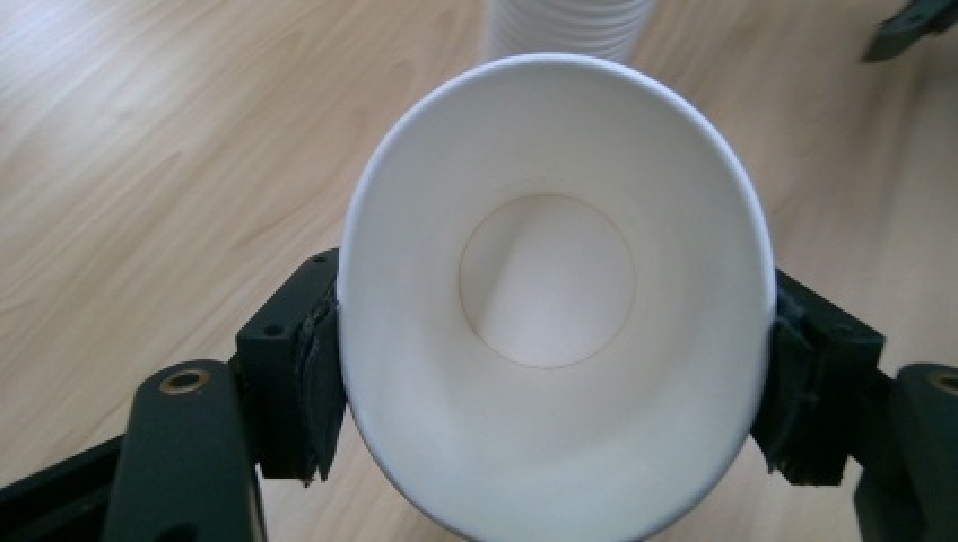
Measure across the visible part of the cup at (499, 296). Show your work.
Actual size ≈ 7.1 cm
Endpoints: (340, 296), (773, 296)
Size in the image = 773 − 340 = 433 px
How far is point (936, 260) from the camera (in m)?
0.271
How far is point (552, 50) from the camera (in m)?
0.211
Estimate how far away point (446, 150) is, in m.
0.093
